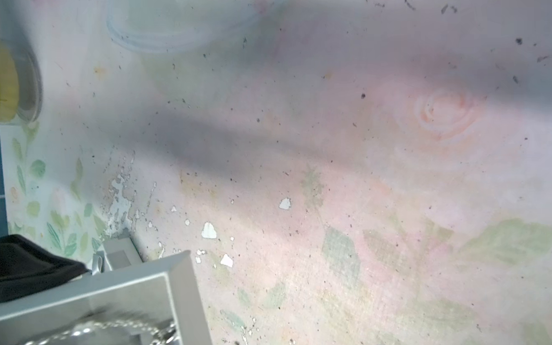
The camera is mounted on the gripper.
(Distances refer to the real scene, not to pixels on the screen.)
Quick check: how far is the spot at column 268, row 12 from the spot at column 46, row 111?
A string stretched from the spot at column 268, row 12 to the spot at column 46, row 111 would measure 38.2cm.
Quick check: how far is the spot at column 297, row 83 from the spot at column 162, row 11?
A string stretched from the spot at column 297, row 83 to the spot at column 162, row 11 would measure 17.0cm.
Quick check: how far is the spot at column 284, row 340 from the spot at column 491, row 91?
A string stretched from the spot at column 284, row 340 to the spot at column 491, row 91 would measure 25.7cm.
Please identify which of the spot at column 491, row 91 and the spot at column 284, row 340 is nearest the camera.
For the spot at column 491, row 91 versus the spot at column 284, row 340, closer to the camera is the spot at column 491, row 91.
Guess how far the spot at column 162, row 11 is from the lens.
Measured from the camera, the spot at column 162, row 11 is 31.2cm away.
